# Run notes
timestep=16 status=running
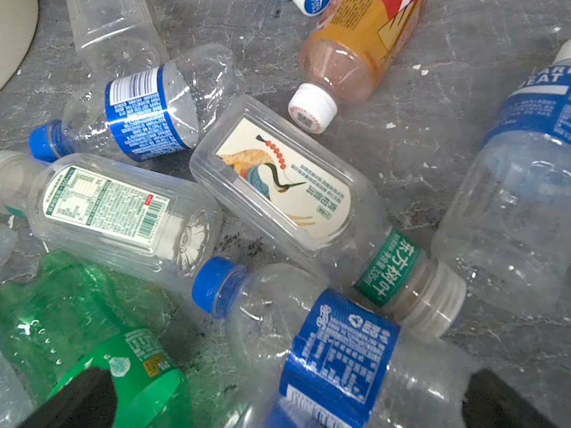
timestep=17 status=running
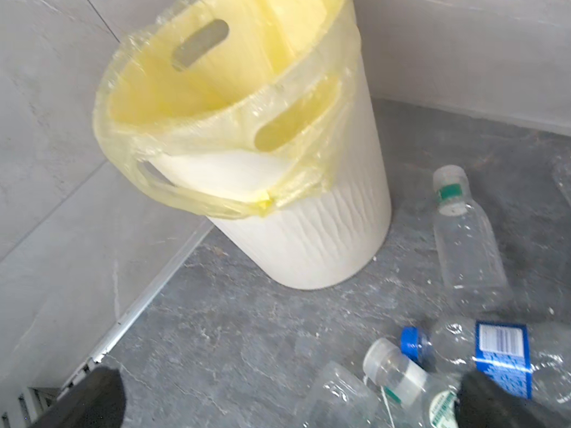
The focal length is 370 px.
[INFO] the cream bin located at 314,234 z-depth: 397 mm
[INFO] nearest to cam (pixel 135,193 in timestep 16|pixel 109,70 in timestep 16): pixel 135,193 in timestep 16
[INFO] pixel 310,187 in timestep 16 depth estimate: 194 mm
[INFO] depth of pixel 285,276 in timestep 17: 488 mm
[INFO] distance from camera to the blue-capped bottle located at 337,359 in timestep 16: 171 mm
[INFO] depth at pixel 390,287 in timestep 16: 197 mm
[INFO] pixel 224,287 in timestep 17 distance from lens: 565 mm
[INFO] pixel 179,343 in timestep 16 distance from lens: 242 mm
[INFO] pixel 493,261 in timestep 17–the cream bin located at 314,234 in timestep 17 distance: 181 mm
